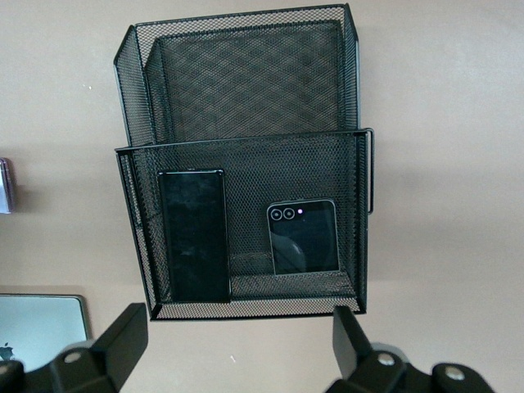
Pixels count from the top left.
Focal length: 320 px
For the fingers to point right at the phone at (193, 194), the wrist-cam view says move up.
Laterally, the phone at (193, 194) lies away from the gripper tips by 6.3 cm left.
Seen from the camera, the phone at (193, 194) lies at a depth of 34.2 cm.
